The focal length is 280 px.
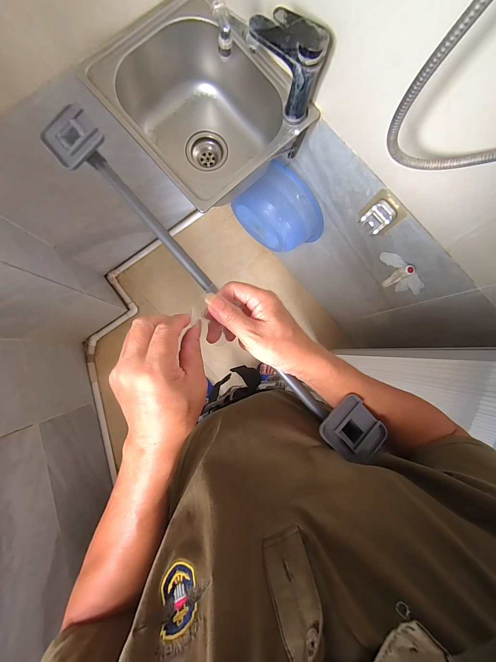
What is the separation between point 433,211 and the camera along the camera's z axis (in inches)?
21.55

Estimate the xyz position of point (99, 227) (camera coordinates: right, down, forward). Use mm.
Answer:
(-544, -379, 1020)

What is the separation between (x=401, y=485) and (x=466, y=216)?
50.9 centimetres

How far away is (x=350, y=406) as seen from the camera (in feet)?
1.01

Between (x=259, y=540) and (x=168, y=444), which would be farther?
(x=168, y=444)

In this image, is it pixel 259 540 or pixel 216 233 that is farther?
pixel 216 233

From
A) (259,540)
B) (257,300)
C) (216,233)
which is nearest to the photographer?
(259,540)

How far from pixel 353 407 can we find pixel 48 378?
1.08 m

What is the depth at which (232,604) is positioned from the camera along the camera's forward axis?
18.2 cm

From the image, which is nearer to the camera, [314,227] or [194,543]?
[194,543]

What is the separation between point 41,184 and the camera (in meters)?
0.72

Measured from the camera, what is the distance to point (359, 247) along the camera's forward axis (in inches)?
32.15

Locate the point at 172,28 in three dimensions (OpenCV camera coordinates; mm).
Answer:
(-163, -650, 599)

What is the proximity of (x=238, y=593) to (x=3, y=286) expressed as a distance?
2.582 ft

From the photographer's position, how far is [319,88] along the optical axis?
549 millimetres

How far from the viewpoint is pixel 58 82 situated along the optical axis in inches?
22.30

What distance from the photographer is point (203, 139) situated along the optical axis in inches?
29.31

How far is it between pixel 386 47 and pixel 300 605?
662mm

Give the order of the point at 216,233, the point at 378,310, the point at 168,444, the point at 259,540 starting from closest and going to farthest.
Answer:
the point at 259,540, the point at 168,444, the point at 378,310, the point at 216,233

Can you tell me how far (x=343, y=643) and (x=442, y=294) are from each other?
73.2 centimetres

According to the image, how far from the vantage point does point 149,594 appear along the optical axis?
20.9cm

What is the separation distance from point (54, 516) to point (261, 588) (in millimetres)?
1008

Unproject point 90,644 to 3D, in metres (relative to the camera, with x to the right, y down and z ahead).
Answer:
(-0.132, 0.263, 0.234)
